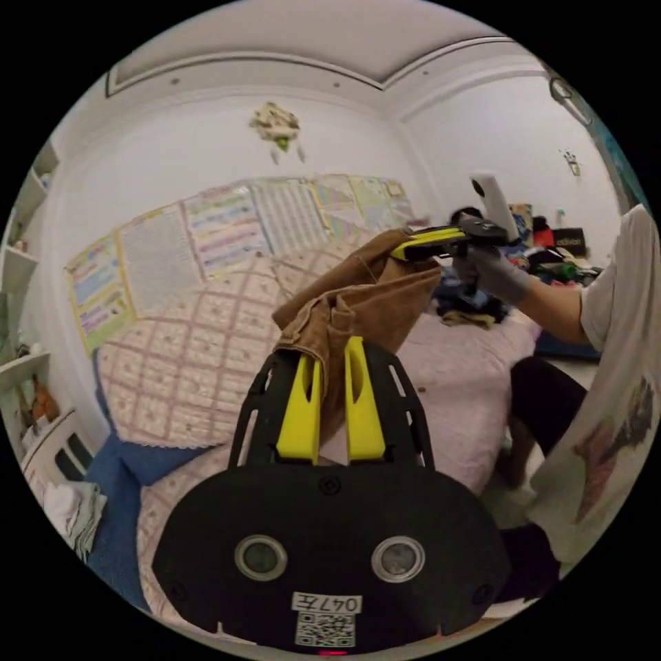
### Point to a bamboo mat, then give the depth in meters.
not in the image

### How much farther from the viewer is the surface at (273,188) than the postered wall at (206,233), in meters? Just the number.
0.23

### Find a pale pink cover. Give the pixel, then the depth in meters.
(454,385), 0.77 meters

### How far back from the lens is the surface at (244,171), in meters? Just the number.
1.37

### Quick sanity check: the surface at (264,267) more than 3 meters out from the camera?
no

